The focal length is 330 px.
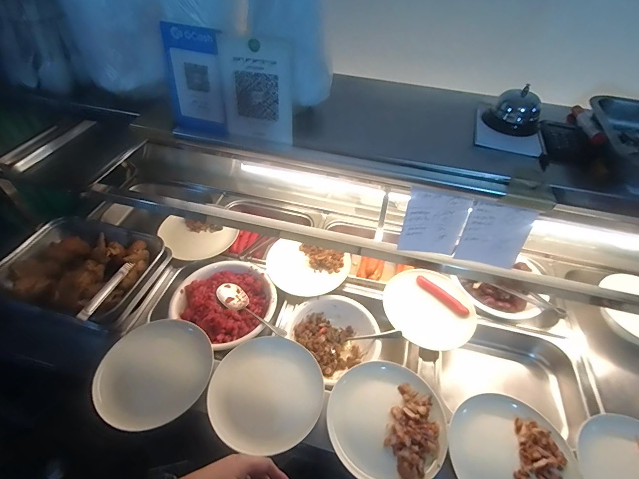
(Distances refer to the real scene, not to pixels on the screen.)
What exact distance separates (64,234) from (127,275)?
264 millimetres

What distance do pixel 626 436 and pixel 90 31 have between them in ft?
3.65

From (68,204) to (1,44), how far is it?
64.3cm

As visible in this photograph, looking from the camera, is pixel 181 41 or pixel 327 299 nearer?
pixel 181 41

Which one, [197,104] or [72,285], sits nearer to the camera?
[197,104]

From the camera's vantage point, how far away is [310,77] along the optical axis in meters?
0.46

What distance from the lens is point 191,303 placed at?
2.602ft

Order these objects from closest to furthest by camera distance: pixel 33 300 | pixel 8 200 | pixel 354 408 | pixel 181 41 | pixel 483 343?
1. pixel 181 41
2. pixel 354 408
3. pixel 33 300
4. pixel 483 343
5. pixel 8 200

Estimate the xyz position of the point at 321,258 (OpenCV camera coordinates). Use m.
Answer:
(0.006, 0.050, 0.907)

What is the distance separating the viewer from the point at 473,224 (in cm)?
48.6

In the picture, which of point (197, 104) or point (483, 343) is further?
point (483, 343)

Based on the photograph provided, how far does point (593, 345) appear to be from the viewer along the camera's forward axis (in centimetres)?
89.9

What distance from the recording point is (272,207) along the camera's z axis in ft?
3.55

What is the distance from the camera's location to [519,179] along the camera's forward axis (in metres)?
0.44

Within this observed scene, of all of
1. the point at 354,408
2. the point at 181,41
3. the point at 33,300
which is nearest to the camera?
the point at 181,41

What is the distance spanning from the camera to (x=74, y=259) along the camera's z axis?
838 millimetres

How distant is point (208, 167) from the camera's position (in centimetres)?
120.2

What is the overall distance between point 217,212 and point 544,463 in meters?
0.75

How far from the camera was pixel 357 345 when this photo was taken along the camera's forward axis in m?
0.81

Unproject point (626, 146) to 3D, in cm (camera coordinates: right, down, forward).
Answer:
(43.6, -13.2, 47.4)

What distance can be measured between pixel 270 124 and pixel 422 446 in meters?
0.60

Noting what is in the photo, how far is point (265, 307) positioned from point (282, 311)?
0.04 metres

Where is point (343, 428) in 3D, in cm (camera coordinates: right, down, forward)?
(4.5, 35.0, 61.9)
